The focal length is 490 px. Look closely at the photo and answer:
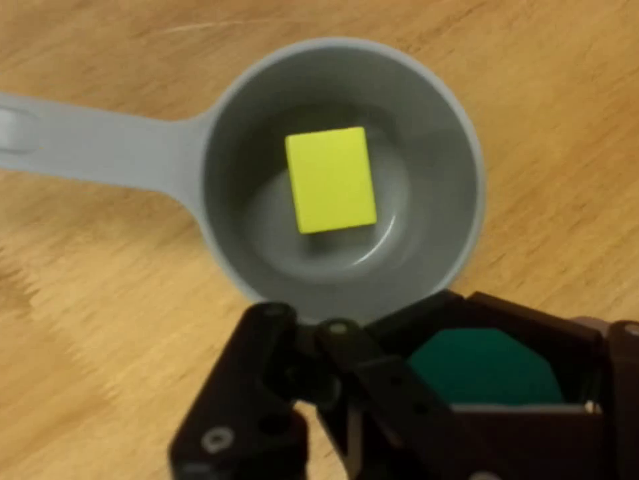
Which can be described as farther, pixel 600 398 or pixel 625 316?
pixel 625 316

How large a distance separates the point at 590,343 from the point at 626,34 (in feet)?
0.578

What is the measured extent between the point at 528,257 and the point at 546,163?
0.044 metres

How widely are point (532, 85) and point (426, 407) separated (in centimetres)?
17.6

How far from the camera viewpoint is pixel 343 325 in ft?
0.401

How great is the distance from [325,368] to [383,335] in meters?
0.019

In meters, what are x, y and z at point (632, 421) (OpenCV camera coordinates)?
(0.052, 0.030, 0.077)

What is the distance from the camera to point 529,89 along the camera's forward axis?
0.211 m

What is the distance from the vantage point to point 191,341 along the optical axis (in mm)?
197

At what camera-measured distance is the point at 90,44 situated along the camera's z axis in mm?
189

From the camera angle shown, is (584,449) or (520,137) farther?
(520,137)

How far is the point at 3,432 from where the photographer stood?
191 millimetres

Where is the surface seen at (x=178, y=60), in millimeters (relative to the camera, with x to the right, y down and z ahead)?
(-54, -69, 192)

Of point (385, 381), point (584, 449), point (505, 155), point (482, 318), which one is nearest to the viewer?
point (584, 449)

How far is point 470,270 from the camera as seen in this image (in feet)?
0.692

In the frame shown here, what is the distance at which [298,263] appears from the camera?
19.4 cm

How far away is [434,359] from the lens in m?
0.106

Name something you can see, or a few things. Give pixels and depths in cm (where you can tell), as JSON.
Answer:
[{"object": "cup", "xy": [444, 167]}, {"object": "green block", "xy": [486, 368], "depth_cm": 10.3}, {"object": "yellow block", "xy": [330, 179], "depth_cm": 16.4}]
